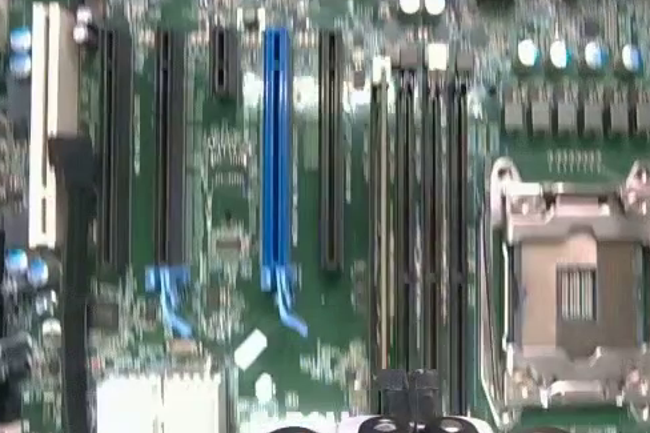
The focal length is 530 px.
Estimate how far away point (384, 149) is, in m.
0.20
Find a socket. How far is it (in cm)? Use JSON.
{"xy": [580, 295], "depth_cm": 20.4}
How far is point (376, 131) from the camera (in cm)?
20.3
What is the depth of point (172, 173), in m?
0.20
